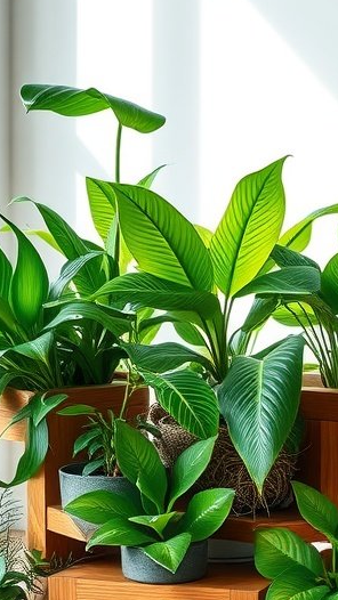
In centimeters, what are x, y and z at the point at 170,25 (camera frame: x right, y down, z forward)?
(0, -79, 401)

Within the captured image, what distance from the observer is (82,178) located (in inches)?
163

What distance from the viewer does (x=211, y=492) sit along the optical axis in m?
2.08

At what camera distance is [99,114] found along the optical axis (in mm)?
4178

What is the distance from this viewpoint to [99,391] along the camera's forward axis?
2.31 m

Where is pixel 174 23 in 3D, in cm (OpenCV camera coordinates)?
(1, -80, 400)

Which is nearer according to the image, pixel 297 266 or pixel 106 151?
pixel 297 266

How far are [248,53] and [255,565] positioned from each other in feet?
6.81

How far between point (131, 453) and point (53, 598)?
0.87 ft

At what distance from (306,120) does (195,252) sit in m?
1.80

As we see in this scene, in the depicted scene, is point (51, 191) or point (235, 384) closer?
point (235, 384)

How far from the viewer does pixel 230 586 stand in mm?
2068

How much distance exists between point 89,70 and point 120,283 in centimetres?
217

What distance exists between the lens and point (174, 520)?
83.3 inches

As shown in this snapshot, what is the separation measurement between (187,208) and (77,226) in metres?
0.37

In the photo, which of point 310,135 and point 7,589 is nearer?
point 7,589

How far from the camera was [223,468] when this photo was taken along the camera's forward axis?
2.19 m

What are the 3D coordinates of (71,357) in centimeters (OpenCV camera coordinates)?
(-16, 10, 234)

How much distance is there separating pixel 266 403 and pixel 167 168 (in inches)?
83.5

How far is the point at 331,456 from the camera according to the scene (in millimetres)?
2173

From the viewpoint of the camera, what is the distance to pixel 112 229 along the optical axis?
233cm
